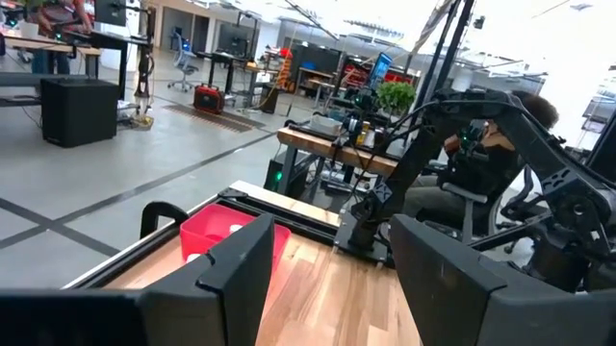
### For this image, determine the depth of the surface at (73, 56).
A: 3.1 metres
B: 4.4 metres
A

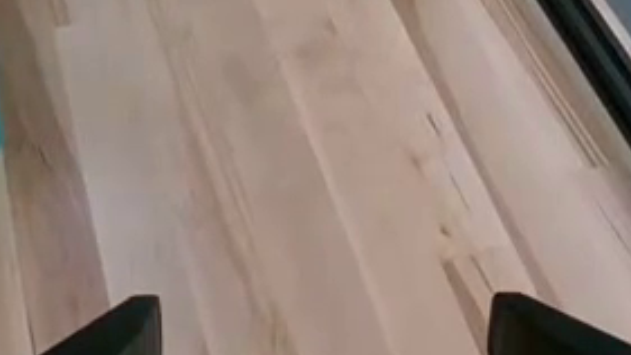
### For this image, determine the depth of the surface at (315, 14).
A: 0.1 metres
B: 0.5 metres
C: 0.2 metres
B

